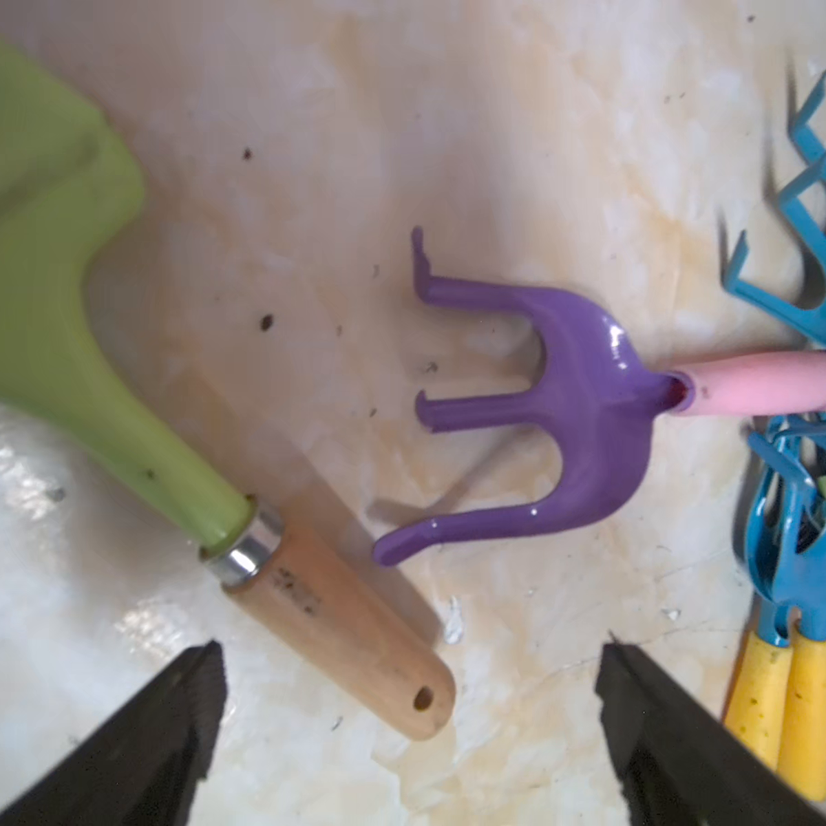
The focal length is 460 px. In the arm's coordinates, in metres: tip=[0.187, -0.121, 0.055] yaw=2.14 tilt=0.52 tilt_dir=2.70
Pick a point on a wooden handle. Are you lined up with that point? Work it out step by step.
Wooden handle: pixel (347, 628)
Going straight down, the gripper lands at: (361, 596)
Error right in the picture ≈ -0.005 m
Error up in the picture ≈ -0.005 m
Picture right, in the arm's axes = (cos(yaw), sin(yaw)) = (cos(2.14), sin(2.14)) = (-0.539, 0.842)
Picture up, in the arm's axes = (-sin(yaw), cos(yaw)) = (-0.842, -0.539)
Move = error right × picture right + error up × picture up = -0.005 × (-0.539, 0.842) + (-0.005) × (-0.842, -0.539) = (0.007, -0.002) m
Target = tip + move = (0.187, -0.121) + (0.007, -0.002) = (0.194, -0.123) m
Distance to move = √(0.007² + (-0.002)²) = 0.007 m
Lined up (within 0.02 m)? 0.007 < 0.02, so yes
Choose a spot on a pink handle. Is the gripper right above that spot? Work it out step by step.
Pink handle: pixel (767, 385)
Going straight down, the gripper lands at: (361, 596)
Error right in the picture ≈ 0.163 m
Error up in the picture ≈ 0.041 m
Picture right, in the arm's axes = (cos(yaw), sin(yaw)) = (cos(2.14), sin(2.14)) = (-0.539, 0.842)
Picture up, in the arm's axes = (-sin(yaw), cos(yaw)) = (-0.842, -0.539)
Move = error right × picture right + error up × picture up = 0.163 × (-0.539, 0.842) + 0.041 × (-0.842, -0.539) = (-0.122, 0.115) m
Target = tip + move = (0.187, -0.121) + (-0.122, 0.115) = (0.065, -0.006) m
Distance to move = √((-0.122)² + 0.115²) = 0.168 m
Lined up (within 0.02 m)? 0.168 ≥ 0.02, so no
